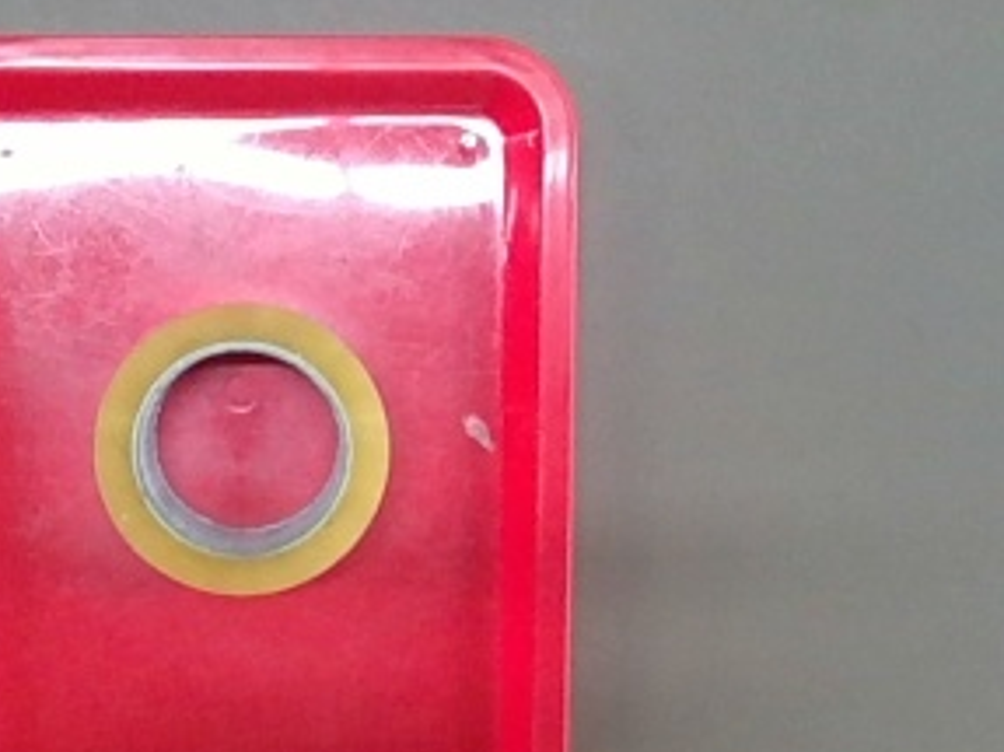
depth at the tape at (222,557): 51 centimetres
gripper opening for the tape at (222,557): 11 centimetres
